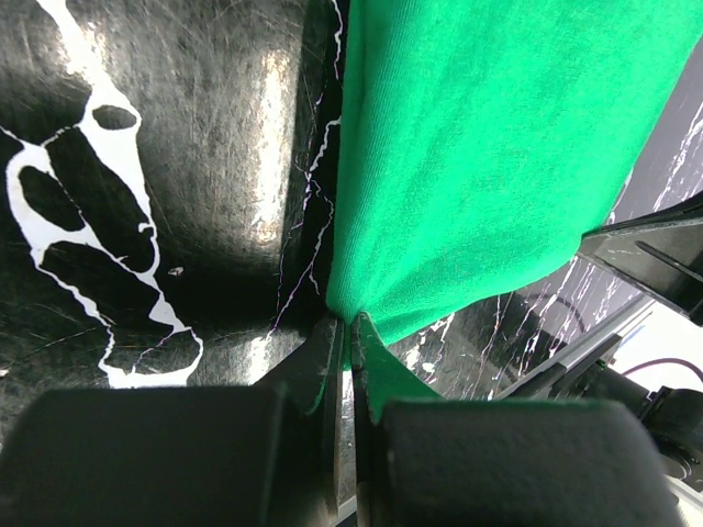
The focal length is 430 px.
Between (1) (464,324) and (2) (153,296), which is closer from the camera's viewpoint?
(2) (153,296)

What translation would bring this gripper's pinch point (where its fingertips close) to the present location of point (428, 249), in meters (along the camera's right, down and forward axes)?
(0.031, -0.026, 0.015)

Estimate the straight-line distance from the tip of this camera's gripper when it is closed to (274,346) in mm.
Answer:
27

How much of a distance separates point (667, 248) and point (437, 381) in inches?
10.05

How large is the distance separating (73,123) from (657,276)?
316 mm

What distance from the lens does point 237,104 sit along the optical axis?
96 millimetres

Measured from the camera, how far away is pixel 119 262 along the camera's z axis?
9.4 cm

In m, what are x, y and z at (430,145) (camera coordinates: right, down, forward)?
(0.025, -0.040, 0.139)

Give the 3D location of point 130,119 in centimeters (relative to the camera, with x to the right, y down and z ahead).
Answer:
(-4.4, -2.9, 8.3)

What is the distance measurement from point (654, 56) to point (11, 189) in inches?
10.69

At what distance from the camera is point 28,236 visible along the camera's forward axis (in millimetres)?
81

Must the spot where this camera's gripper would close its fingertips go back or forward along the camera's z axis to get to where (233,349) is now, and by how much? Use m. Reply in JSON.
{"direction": "back", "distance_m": 0.021}

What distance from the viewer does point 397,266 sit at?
15.4 cm

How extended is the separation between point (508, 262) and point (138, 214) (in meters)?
0.168

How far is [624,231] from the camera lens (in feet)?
0.875

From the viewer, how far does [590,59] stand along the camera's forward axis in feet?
0.587

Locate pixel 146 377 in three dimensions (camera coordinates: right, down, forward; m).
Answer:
(-0.054, 0.029, 0.112)

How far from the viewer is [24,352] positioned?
8.9 centimetres

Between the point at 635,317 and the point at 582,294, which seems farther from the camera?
the point at 635,317

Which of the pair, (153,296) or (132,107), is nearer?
(132,107)

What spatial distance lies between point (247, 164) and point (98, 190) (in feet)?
0.109

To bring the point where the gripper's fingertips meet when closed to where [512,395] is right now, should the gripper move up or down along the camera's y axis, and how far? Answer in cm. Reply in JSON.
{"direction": "down", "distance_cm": 9.0}

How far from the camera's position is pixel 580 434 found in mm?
32

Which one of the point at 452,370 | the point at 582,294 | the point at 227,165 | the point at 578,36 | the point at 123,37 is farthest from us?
the point at 582,294

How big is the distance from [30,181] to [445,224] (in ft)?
0.422

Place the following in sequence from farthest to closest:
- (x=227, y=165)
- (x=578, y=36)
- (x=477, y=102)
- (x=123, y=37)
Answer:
(x=578, y=36)
(x=477, y=102)
(x=227, y=165)
(x=123, y=37)

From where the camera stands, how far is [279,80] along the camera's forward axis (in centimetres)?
10.0
